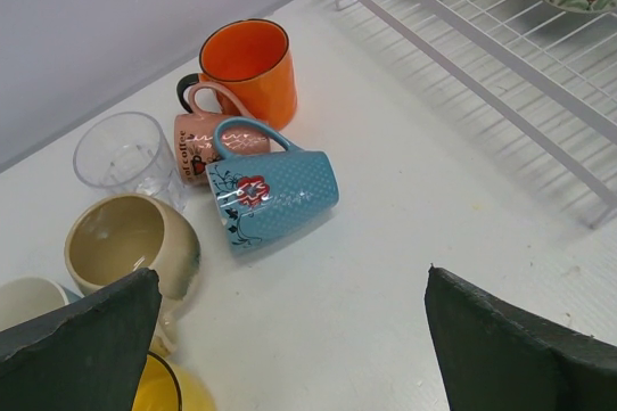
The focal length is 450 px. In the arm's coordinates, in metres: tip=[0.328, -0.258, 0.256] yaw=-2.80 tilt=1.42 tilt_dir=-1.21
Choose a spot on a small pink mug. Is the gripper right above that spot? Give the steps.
Small pink mug: at (195, 128)
Where the gripper would land: (335, 399)
Gap right in the image ≈ -0.117 m
Gap up in the image ≈ 0.225 m
Image right, in the arm's axes = (cos(yaw), sin(yaw)) = (cos(-2.80), sin(-2.80)) = (-0.942, -0.335)
Image up, in the arm's axes = (-sin(yaw), cos(yaw)) = (0.335, -0.942)
Move = gap right × image right + gap up × image up = -0.117 × (-0.942, -0.335) + 0.225 × (0.335, -0.942) = (0.186, -0.173) m
New position = tip + move = (0.328, -0.258) + (0.186, -0.173) = (0.514, -0.431) m
Length of the move = √(0.186² + (-0.173)²) = 0.254 m
Lined up (within 0.02 m)? 0.254 ≥ 0.02, so no
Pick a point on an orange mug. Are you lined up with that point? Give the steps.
Orange mug: at (245, 58)
Where the gripper would land: (335, 399)
Gap right in the image ≈ -0.080 m
Gap up in the image ≈ 0.332 m
Image right, in the arm's axes = (cos(yaw), sin(yaw)) = (cos(-2.80), sin(-2.80)) = (-0.942, -0.335)
Image up, in the arm's axes = (-sin(yaw), cos(yaw)) = (0.335, -0.942)
Move = gap right × image right + gap up × image up = -0.080 × (-0.942, -0.335) + 0.332 × (0.335, -0.942) = (0.187, -0.286) m
New position = tip + move = (0.328, -0.258) + (0.187, -0.286) = (0.515, -0.544) m
Length of the move = √(0.187² + (-0.286)²) = 0.342 m
Lined up (within 0.02 m)? 0.342 ≥ 0.02, so no
